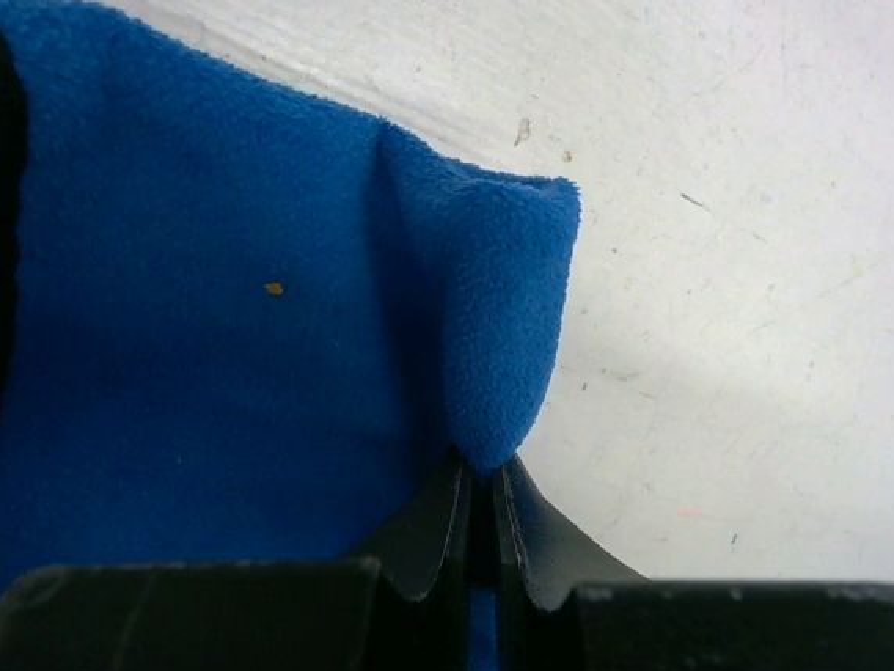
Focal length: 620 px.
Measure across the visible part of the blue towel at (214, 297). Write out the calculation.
Real size: about 10.3 cm
Edges: (18, 299), (562, 295)
Size in the image = sqrt((562 - 18)^2 + (299 - 295)^2) = 544 px
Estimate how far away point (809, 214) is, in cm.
21.7
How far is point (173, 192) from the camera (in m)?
0.117
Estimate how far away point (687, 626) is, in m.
0.032
